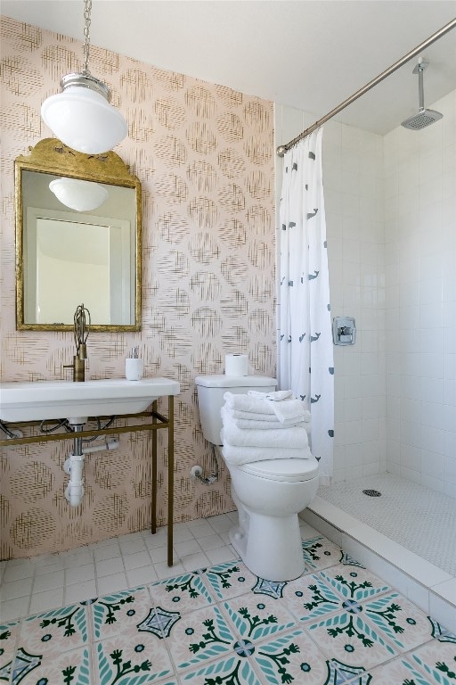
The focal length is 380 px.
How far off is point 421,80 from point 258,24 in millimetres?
918

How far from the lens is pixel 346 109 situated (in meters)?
2.43

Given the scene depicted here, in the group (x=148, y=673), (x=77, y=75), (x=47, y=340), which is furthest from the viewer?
(x=47, y=340)

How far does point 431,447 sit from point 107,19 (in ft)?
9.62

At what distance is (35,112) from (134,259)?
2.63 ft

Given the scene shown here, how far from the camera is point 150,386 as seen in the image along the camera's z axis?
160 centimetres

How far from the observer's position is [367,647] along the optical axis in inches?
48.3

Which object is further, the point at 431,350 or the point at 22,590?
the point at 431,350

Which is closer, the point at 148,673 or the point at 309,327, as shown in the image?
the point at 148,673

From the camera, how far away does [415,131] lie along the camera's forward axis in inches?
99.0

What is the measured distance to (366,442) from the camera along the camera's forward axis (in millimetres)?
2650

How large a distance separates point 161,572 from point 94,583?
275 millimetres

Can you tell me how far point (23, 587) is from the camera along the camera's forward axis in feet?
5.07

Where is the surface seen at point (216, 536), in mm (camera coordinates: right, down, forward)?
(-58, 1001, 1939)

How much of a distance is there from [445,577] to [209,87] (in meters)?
2.64

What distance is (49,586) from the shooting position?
61.1 inches

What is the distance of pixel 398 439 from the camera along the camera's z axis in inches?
104

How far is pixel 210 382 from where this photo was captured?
75.4 inches

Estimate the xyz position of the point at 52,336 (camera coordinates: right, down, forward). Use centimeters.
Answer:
(-84, -3, 180)

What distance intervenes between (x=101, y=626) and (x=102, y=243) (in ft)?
5.28

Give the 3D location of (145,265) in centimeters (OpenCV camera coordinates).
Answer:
(-44, -41, 200)

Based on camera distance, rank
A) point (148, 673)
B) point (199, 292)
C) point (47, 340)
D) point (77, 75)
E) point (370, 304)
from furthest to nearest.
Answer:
1. point (370, 304)
2. point (199, 292)
3. point (47, 340)
4. point (77, 75)
5. point (148, 673)
